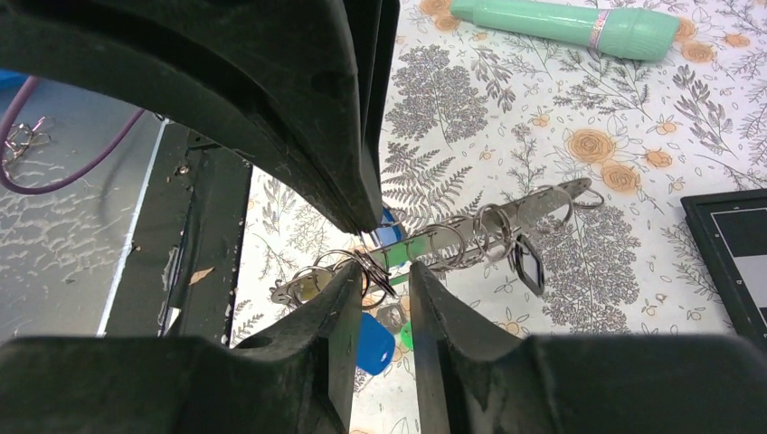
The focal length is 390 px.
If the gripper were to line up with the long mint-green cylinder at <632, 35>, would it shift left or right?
Right.
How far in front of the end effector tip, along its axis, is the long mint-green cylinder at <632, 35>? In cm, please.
Roughly 29.2 cm.
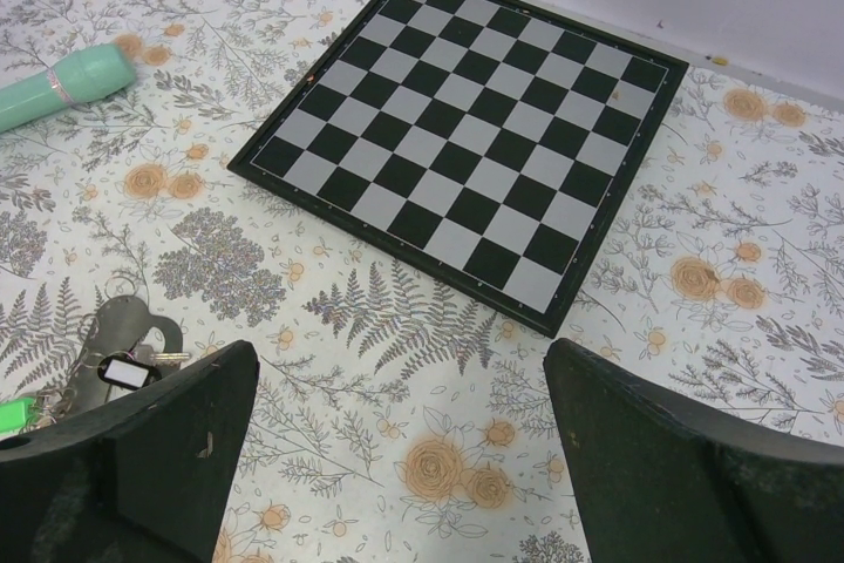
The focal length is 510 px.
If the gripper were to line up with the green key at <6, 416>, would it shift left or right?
Left.
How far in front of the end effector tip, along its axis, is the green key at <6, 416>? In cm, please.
Roughly 8.8 cm.
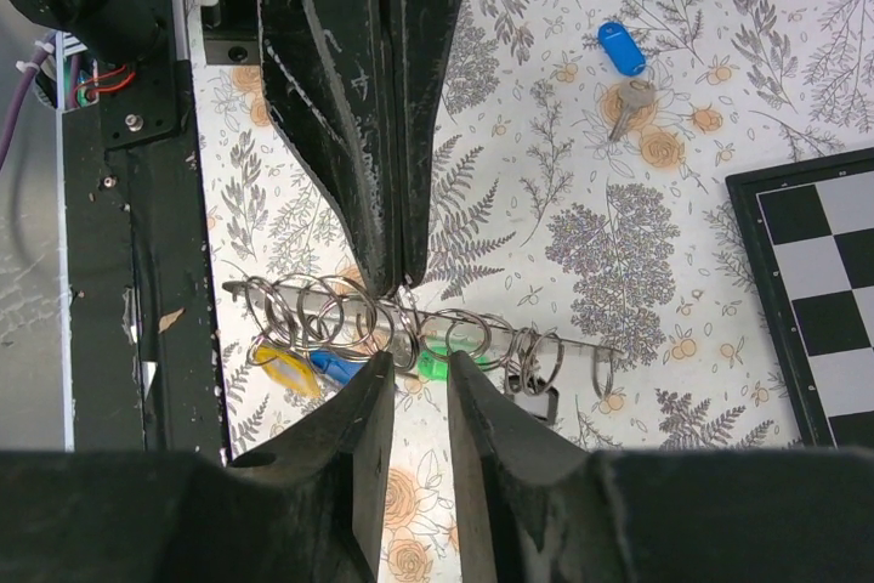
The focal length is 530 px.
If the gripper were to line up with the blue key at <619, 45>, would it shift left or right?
Right.
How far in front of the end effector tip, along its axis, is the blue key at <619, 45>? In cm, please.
Roughly 31.0 cm.
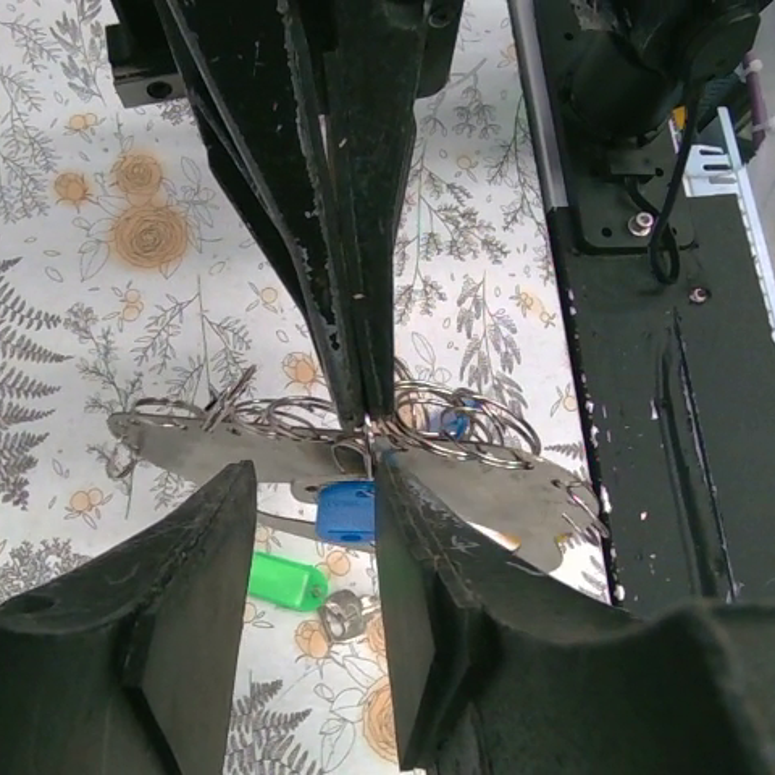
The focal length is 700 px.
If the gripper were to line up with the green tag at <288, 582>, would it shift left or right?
Left.
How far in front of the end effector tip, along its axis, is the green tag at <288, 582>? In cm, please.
Roughly 6.9 cm.
